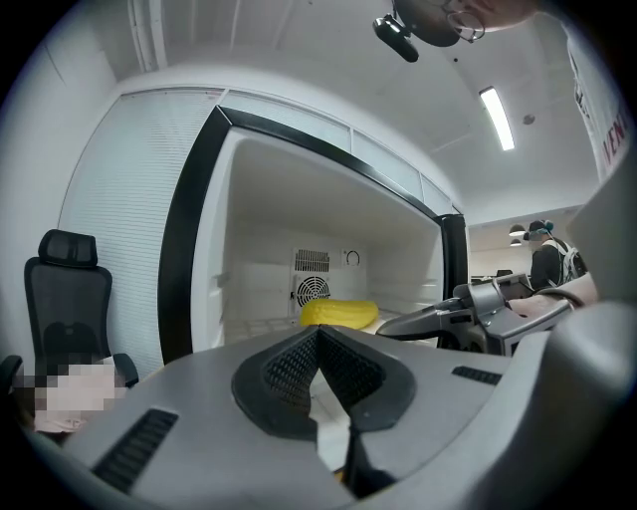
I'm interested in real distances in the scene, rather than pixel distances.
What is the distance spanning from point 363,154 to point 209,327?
144.8cm

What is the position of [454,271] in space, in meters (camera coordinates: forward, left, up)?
(0.233, -0.266, -0.036)

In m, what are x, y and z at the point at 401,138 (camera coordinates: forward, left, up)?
(1.466, -1.040, 1.425)

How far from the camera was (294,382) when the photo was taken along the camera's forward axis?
74 mm

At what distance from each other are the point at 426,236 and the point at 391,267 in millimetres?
109

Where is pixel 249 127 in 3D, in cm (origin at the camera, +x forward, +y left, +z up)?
(8.6, 5.1, 9.4)

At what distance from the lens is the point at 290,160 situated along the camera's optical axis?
0.11m

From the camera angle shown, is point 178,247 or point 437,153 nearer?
point 178,247

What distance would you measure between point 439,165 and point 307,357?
10.245 ft

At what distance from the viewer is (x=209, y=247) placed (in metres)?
0.08

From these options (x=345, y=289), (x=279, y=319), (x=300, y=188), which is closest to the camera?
(x=300, y=188)

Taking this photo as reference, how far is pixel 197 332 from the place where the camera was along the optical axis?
0.07 meters

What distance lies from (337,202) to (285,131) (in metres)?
0.10

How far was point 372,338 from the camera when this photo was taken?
3.26 inches

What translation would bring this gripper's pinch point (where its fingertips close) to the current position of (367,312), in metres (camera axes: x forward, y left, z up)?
(0.091, -0.063, -0.032)

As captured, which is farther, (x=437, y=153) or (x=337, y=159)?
(x=437, y=153)

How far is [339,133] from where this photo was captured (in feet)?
3.43

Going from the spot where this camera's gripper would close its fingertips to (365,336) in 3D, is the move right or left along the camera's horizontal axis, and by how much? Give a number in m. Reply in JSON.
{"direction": "right", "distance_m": 0.022}

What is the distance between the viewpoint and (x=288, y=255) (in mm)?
304

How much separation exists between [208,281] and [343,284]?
32.5 cm

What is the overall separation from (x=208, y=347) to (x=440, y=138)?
3.17 metres

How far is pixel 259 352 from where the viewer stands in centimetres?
6.7

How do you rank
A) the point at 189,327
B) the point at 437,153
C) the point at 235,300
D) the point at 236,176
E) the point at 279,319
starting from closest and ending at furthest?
the point at 189,327 → the point at 236,176 → the point at 235,300 → the point at 279,319 → the point at 437,153

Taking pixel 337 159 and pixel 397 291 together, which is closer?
pixel 337 159

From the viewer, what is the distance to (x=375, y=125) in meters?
1.28

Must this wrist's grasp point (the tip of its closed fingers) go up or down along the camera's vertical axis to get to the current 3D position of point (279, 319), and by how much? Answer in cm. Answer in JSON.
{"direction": "down", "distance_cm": 7.8}

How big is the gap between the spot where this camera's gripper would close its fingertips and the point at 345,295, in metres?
0.27
